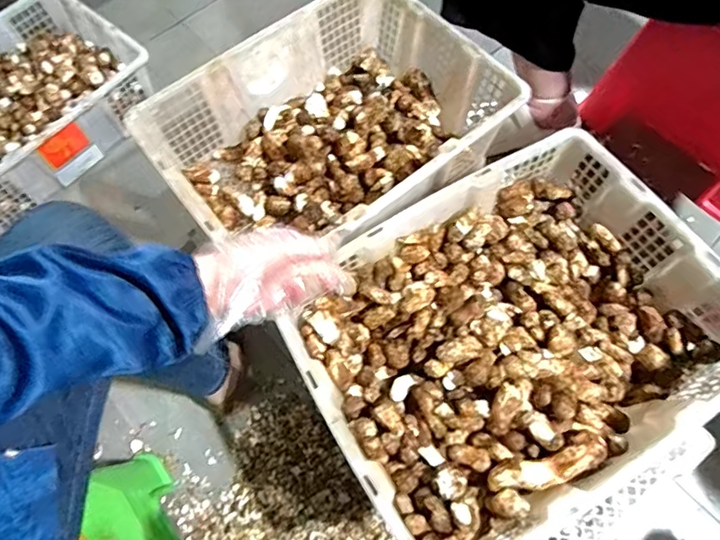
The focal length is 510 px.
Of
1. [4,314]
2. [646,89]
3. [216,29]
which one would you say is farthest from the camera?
[216,29]

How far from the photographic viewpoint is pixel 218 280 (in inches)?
16.58

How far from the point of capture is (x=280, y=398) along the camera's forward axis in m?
0.87

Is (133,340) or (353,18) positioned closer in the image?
(133,340)

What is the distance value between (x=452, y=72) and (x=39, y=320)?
0.67 metres

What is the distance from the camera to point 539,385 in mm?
601

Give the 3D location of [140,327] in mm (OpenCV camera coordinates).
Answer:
(-172, 45, 393)

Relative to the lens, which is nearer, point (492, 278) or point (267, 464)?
point (492, 278)

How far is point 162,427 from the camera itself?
0.86 m

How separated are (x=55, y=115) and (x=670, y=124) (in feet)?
3.83

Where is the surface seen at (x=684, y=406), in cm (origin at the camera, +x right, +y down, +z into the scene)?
(33.8, 14.2, 56.4)

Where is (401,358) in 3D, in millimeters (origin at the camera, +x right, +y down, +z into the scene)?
(51, 110, 650)

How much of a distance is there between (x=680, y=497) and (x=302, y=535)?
0.59m

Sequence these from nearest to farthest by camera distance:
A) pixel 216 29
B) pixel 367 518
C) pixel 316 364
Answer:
pixel 316 364, pixel 367 518, pixel 216 29

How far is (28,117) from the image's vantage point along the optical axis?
0.94 metres

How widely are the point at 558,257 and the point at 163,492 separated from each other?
679 millimetres

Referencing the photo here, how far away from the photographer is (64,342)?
13.76 inches

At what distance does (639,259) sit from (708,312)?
0.10 metres

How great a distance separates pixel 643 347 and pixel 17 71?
4.018ft

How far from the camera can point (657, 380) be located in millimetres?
673

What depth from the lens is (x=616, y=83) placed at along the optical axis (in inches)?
39.54

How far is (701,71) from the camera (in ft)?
2.91

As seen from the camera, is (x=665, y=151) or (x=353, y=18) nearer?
(x=353, y=18)
